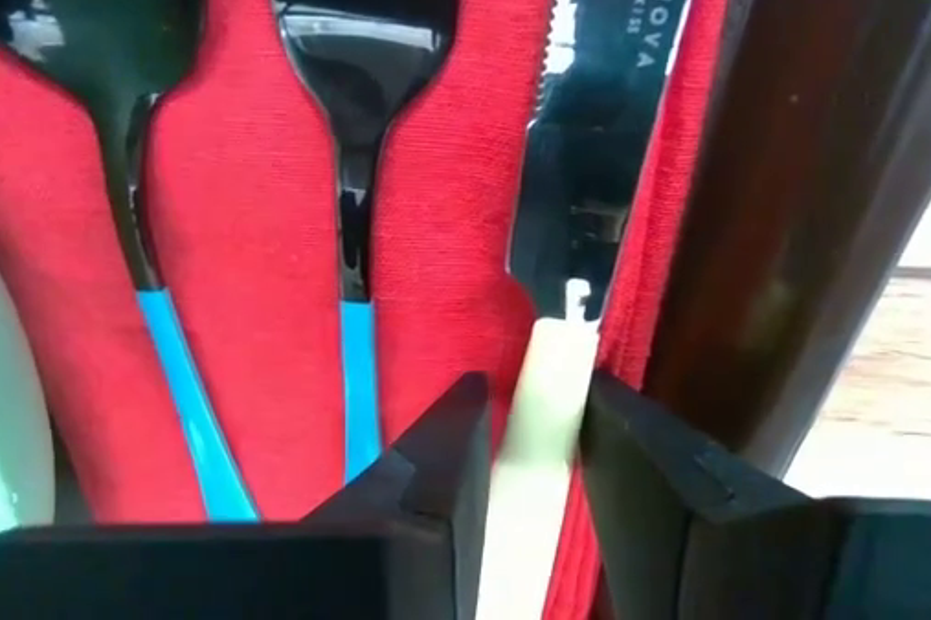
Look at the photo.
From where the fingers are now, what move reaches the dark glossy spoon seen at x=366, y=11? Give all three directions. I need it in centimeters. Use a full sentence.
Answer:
To bring the fingertips to the dark glossy spoon seen at x=366, y=11, the gripper must move 2.4cm left, 6.3cm up and 1.4cm back.
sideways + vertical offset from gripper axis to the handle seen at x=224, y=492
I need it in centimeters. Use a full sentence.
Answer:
Depth aside, aligning with the handle seen at x=224, y=492 needs a move of 6.0cm left and 2.2cm down.
